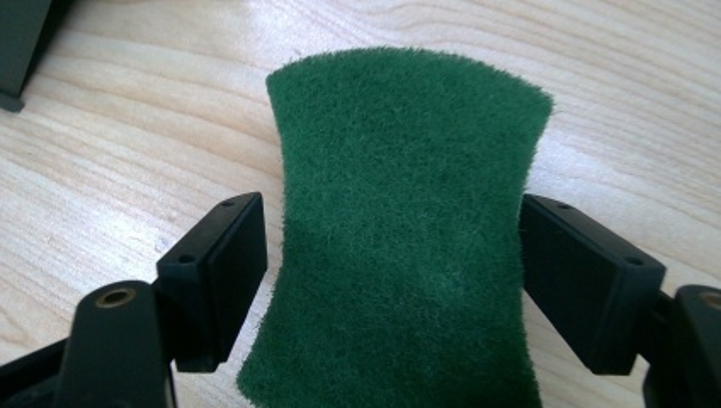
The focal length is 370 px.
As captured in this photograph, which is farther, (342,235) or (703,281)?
(703,281)

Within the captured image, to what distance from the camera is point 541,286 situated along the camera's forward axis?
84mm

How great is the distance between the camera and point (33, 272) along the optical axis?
120 mm

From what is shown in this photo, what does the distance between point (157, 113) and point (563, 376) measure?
157mm

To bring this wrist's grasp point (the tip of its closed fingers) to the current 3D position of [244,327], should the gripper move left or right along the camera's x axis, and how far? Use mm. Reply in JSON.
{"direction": "left", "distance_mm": 40}

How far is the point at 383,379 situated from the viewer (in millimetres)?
81

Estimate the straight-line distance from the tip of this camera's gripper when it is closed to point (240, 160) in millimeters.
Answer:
53

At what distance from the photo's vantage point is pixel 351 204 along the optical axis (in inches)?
3.26

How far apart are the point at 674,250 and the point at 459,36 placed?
9.8 cm

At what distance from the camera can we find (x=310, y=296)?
8.4 centimetres

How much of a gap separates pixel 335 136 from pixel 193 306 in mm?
46

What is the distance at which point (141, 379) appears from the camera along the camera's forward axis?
0.154 feet

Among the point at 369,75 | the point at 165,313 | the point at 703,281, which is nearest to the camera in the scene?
the point at 165,313

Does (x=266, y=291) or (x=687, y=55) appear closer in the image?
(x=266, y=291)

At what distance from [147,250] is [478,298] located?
0.103 meters

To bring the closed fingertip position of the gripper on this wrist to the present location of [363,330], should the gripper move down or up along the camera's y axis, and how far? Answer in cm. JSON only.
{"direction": "down", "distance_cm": 2.1}

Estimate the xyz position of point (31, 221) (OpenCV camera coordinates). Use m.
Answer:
(-0.108, 0.006, 0.121)

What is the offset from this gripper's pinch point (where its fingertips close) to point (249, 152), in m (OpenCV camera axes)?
(-0.045, -0.024, 0.009)

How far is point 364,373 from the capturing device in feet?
0.267

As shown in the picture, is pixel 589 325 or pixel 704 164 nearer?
pixel 589 325

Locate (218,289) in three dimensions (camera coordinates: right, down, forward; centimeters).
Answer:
(-2.6, 1.6, 6.8)

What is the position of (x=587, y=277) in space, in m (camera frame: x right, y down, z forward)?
(0.044, 0.014, 0.071)

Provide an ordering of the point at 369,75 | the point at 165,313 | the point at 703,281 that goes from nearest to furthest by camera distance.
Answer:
the point at 165,313 → the point at 369,75 → the point at 703,281

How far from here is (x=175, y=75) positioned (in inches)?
4.88

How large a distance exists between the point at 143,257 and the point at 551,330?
0.133 metres

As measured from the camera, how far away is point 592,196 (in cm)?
11.9

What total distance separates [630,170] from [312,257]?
10.7 centimetres
